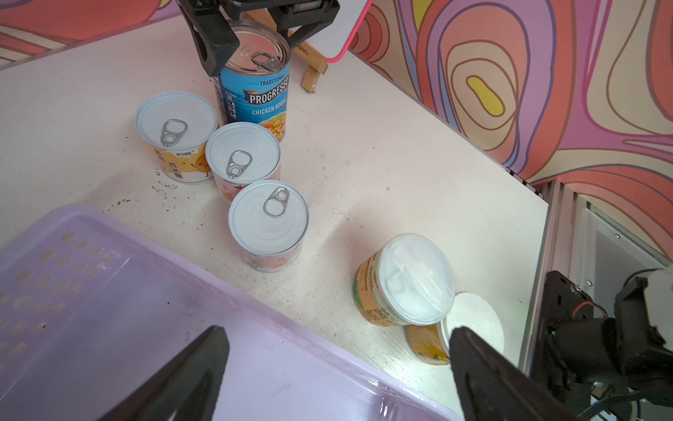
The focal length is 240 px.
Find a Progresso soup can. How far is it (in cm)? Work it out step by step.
Location: (251, 82)
Endpoints: (214, 78), (287, 82)
Apparent size = √((287 − 214)² + (82 − 78)²) = 73 px
Physical size ≈ 7.5 cm
Distance from the camera = focal length × physical size / apparent size = 240 × 7.5 / 73 = 24.7 cm
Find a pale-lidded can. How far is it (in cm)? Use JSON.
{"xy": [176, 119], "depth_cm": 24.6}
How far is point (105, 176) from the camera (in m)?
0.26
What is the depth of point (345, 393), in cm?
23.0
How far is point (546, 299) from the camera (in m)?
0.33
